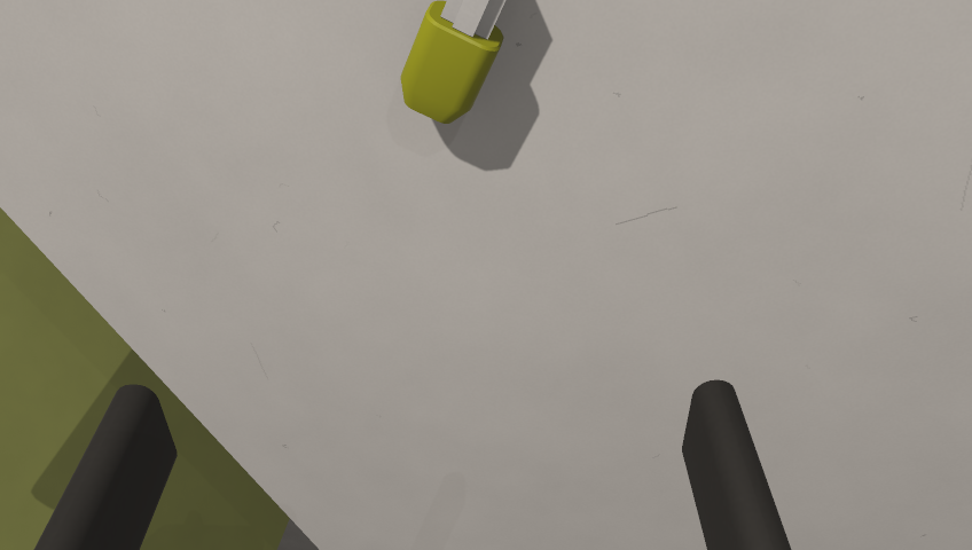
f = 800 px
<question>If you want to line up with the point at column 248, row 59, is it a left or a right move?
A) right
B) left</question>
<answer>B</answer>
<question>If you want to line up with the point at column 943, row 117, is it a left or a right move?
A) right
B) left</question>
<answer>A</answer>
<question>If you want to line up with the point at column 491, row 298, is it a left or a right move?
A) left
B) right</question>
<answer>B</answer>
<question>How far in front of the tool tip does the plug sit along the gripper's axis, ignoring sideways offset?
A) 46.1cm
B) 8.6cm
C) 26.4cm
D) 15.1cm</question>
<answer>B</answer>
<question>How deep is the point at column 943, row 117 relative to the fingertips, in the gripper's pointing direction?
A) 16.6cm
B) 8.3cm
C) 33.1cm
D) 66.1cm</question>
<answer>B</answer>
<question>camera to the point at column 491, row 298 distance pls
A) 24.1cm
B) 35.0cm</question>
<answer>A</answer>
